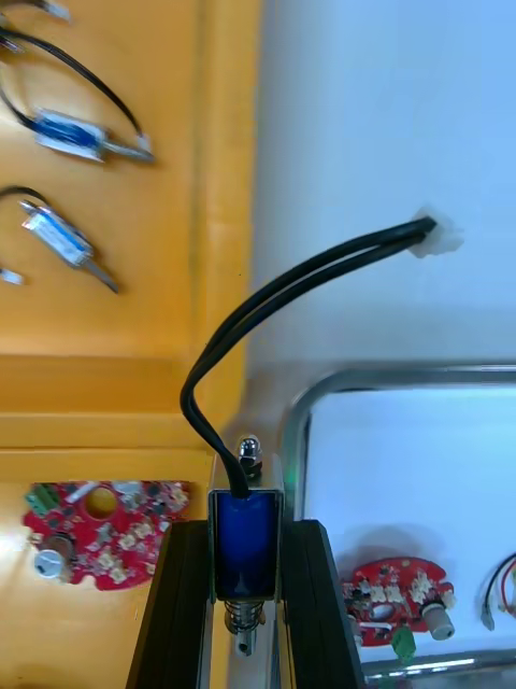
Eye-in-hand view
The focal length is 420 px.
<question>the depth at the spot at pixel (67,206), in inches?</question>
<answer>Roughly 8 inches.</answer>
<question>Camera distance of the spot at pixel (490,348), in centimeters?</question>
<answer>Roughly 26 centimeters.</answer>
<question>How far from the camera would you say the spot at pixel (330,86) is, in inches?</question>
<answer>Roughly 9 inches.</answer>
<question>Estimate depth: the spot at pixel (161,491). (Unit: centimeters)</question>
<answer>Roughly 24 centimeters.</answer>
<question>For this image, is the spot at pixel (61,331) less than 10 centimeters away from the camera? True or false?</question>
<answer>False.</answer>
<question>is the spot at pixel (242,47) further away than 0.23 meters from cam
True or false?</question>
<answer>False.</answer>
